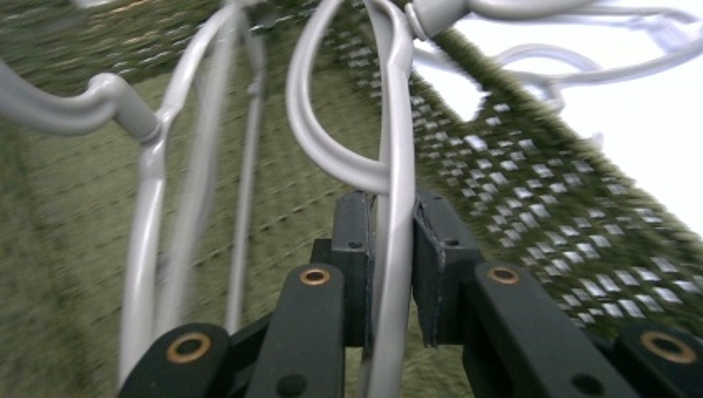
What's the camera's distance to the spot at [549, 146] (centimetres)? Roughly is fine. about 16 cm
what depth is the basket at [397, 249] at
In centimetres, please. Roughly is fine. about 9 cm
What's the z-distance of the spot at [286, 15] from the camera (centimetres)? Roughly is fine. about 34 cm
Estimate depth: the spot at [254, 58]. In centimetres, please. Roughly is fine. about 32 cm
